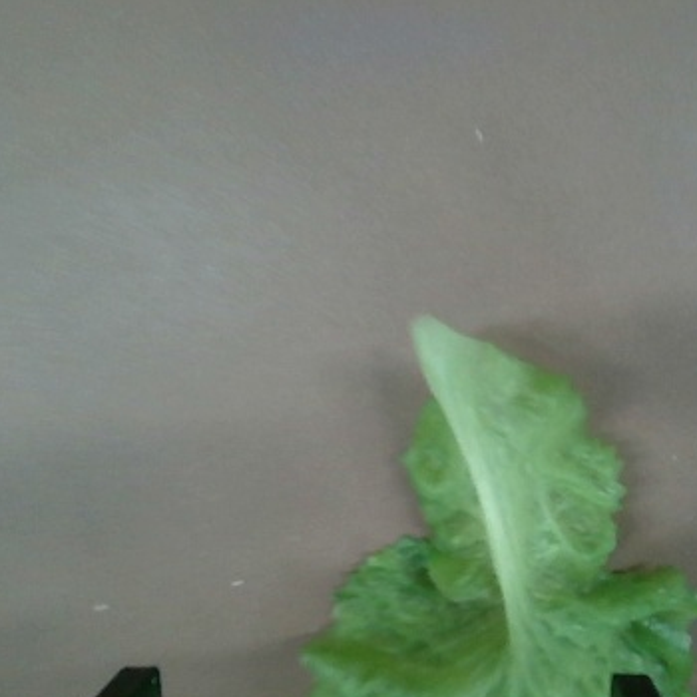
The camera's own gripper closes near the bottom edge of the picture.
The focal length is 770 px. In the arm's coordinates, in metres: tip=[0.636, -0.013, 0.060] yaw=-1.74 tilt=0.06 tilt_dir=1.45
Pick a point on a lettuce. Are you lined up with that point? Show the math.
Lettuce: pixel (470, 650)
Going straight down, the gripper lands at: (415, 595)
Gap right in the image ≈ 0.016 m
Gap up in the image ≈ -0.011 m
Image right, in the arm's axes = (cos(yaw), sin(yaw)) = (cos(-1.74), sin(-1.74)) = (-0.168, -0.986)
Image up, in the arm's axes = (-sin(yaw), cos(yaw)) = (0.986, -0.168)
Move = gap right · image right + gap up · image up = 0.016 · (-0.168, -0.986) + (-0.011) · (0.986, -0.168) = (-0.014, -0.014) m
Target = tip + move = (0.636, -0.013) + (-0.014, -0.014) = (0.622, -0.027) m
Distance to move = √((-0.014)² + (-0.014)²) = 0.01980 m
Lined up (within 0.02 m)? 0.01980 < 0.02, so yes
